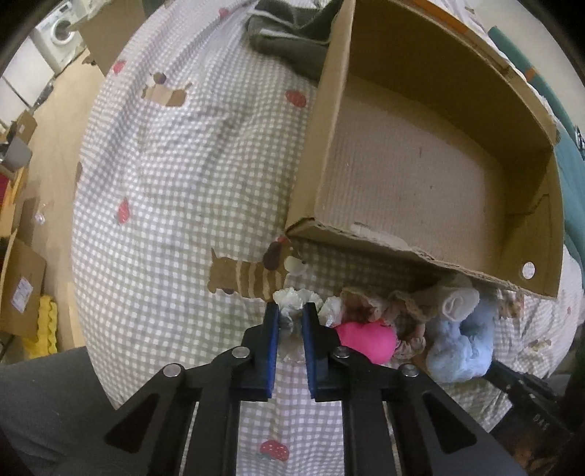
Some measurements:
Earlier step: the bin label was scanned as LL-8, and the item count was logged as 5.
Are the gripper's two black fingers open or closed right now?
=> Slightly open
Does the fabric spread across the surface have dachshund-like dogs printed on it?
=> Yes
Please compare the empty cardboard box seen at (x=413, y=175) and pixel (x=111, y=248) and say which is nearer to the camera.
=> The closer one is pixel (x=111, y=248).
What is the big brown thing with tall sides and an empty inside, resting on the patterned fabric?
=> An open cardboard box
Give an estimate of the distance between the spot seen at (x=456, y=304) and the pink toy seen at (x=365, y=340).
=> 0.058 m or so.
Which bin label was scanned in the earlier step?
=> LL-8
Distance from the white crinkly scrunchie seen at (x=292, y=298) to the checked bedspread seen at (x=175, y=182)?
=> It's about 0.129 m.
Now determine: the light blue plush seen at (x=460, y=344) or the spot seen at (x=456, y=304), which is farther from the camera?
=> Looks like the light blue plush.
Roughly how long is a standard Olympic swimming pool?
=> 50 metres
